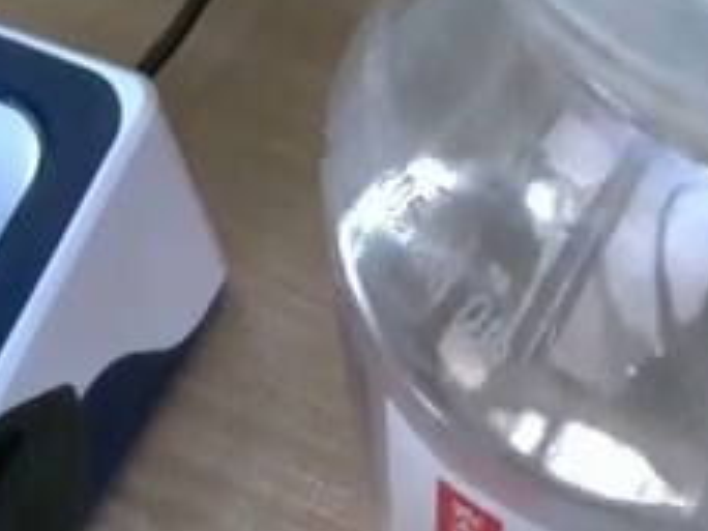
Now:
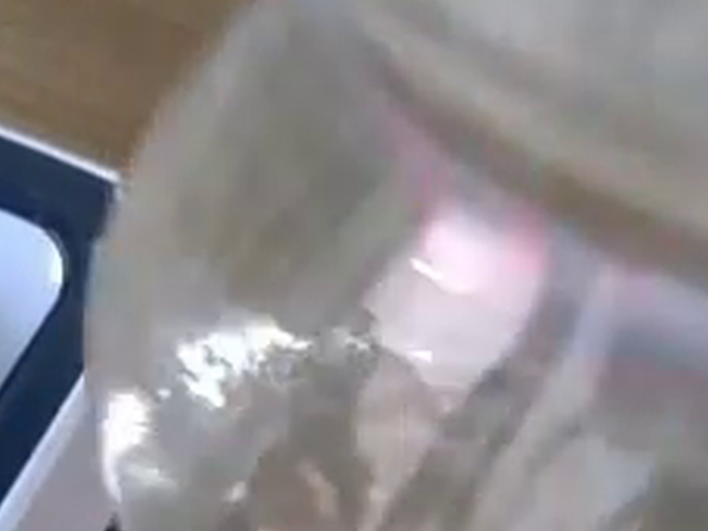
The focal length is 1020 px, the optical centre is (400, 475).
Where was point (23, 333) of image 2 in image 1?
[0, 216]
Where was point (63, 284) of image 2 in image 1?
[39, 165]
